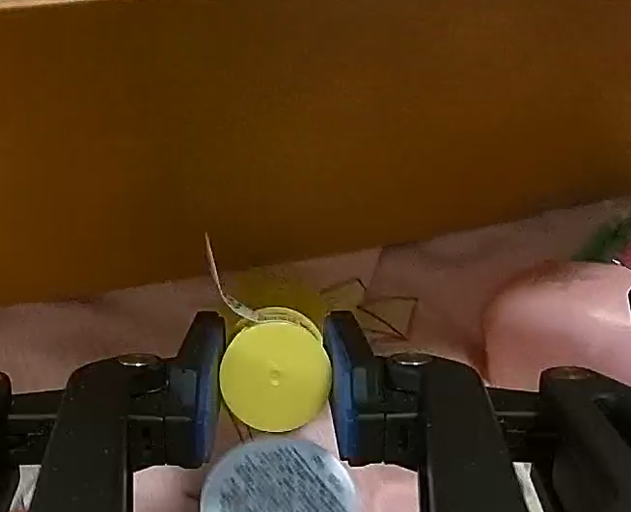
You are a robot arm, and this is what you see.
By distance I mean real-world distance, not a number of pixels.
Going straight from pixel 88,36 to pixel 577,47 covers 109mm.
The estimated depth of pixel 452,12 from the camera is 129mm.
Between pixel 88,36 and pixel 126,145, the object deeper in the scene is pixel 126,145.
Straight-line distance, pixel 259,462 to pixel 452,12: 114mm.
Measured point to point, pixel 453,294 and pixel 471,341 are 18mm apart.
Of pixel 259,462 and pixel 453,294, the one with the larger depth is pixel 453,294.
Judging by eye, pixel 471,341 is 232mm from the camera.
